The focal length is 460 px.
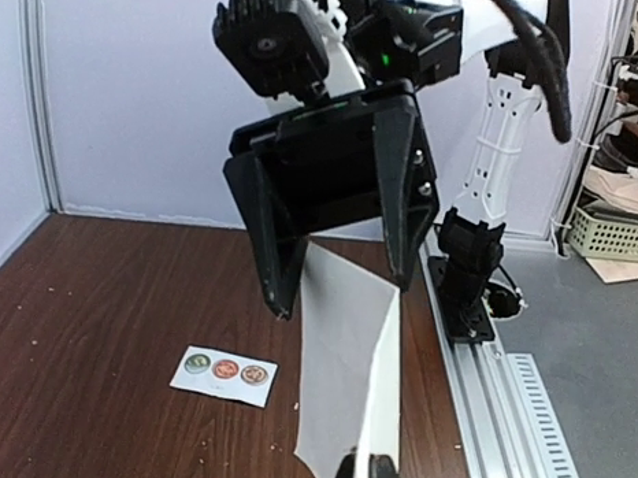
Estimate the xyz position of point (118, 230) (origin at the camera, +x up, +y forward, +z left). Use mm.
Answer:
(14, 769, 356)

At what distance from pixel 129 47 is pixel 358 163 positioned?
65.0cm

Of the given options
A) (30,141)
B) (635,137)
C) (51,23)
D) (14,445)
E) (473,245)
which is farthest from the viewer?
(635,137)

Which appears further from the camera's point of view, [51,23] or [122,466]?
[51,23]

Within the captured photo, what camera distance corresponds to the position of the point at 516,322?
0.631 metres

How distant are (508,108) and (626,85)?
376 mm

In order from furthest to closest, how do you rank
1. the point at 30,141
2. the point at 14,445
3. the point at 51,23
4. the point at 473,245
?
the point at 30,141 > the point at 51,23 > the point at 473,245 > the point at 14,445

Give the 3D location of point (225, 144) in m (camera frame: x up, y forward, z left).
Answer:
(0.163, 0.781, 0.164)

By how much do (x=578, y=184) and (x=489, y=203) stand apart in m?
0.351

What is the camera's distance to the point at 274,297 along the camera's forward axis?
19.1 centimetres

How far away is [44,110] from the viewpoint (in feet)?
2.477

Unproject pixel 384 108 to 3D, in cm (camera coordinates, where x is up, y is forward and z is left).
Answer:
(6.0, 20.5, -2.9)

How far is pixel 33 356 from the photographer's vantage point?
0.508m

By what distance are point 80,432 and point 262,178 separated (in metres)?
0.397

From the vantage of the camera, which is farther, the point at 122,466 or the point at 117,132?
the point at 117,132

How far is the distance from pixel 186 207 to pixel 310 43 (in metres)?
0.710

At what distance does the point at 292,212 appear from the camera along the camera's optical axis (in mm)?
246

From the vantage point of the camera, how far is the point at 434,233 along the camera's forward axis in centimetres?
84.1

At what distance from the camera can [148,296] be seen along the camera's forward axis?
632 millimetres

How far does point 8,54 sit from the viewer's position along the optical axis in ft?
2.094

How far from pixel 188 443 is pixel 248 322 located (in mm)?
200

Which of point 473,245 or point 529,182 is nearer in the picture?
point 473,245

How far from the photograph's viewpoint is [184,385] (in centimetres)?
50.4
